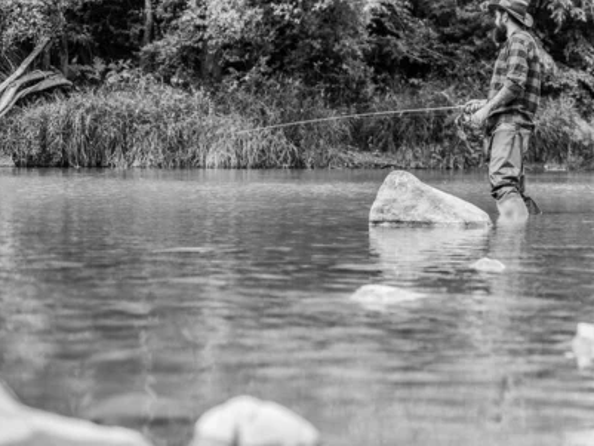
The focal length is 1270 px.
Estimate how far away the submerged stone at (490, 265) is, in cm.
850.0
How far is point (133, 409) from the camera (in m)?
4.137
